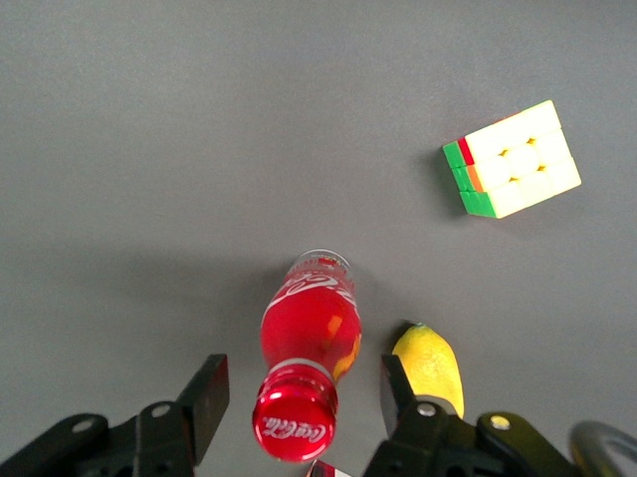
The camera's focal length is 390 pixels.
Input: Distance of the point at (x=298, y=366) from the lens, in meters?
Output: 0.135 meters or so.
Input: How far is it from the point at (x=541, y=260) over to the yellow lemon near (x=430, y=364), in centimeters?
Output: Best guess: 12.4 centimeters.
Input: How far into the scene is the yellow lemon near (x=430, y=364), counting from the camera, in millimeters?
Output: The depth is 268 millimeters.
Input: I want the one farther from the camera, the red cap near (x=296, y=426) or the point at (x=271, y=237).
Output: The point at (x=271, y=237) sits farther back.
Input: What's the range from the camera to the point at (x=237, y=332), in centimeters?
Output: Close to 31.4 centimeters.
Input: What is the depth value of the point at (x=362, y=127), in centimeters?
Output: Somewhere near 28.9 centimeters.
